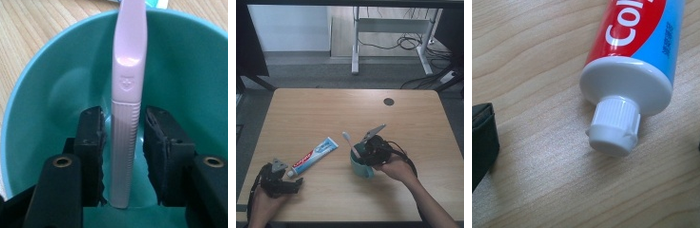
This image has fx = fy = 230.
From the camera, how far is pixel (6, 47)? No need to be exact. 0.20 m
Any idea how far the pink toothbrush at (126, 81) is from pixel (200, 116)? No need to be exact. 0.04 m
Work out how far pixel (125, 164) is from pixel (63, 109). No need to be exact. 0.04 m
How far is the pink toothbrush at (126, 81) from where the picture was taken? No need to be exact. 0.07 m
Please tell me the depth of pixel (165, 120) as seen from the camera. No need to be exact. 0.09 m
Pixel (33, 1) vs pixel (200, 116): is the first one farther from the camera? Return a boolean. true
